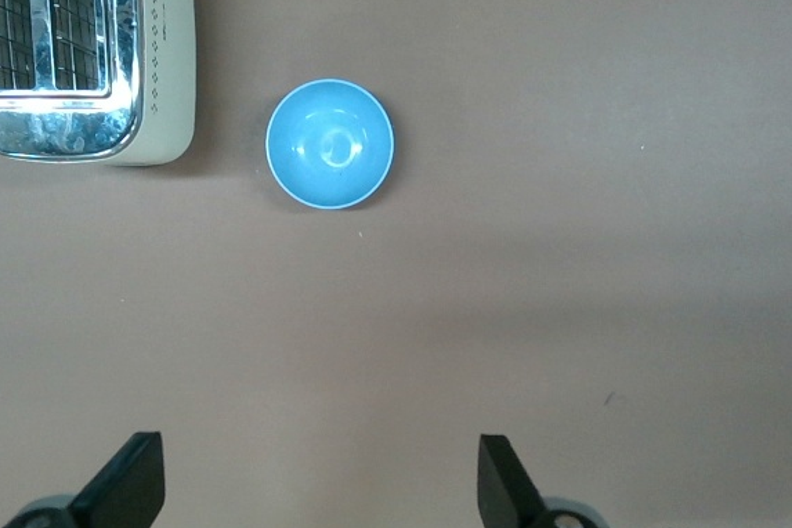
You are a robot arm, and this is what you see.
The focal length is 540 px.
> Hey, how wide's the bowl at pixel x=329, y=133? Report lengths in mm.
Best guess: 136 millimeters.
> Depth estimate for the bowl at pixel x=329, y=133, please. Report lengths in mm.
I'd estimate 600 millimeters.
